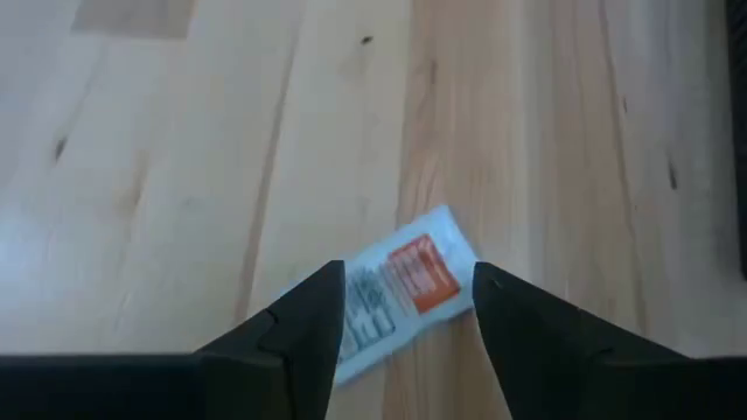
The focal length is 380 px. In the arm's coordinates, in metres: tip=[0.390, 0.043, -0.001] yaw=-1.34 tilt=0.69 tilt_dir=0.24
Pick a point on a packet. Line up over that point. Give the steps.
Packet: at (409, 275)
Spot straight below the gripper: (409, 280)
Error right in the picture ~ -0.001 m
Error up in the picture ~ 0.001 m
Picture right, in the arm's axes = (cos(yaw), sin(yaw)) = (cos(-1.34), sin(-1.34)) = (0.229, -0.973)
Picture up, in the arm's axes = (-sin(yaw), cos(yaw)) = (0.973, 0.229)
Move = error right * picture right + error up * picture up = -0.001 * (0.229, -0.973) + 0.001 * (0.973, 0.229) = (0.001, 0.001) m
Goal = tip + move = (0.390, 0.043) + (0.001, 0.001) = (0.391, 0.044) m
Length of the move = sqrt(0.001**2 + 0.001**2) = 0.001 m
Lined up to begin with (within 0.02 m)? 0.001 < 0.02, so yes
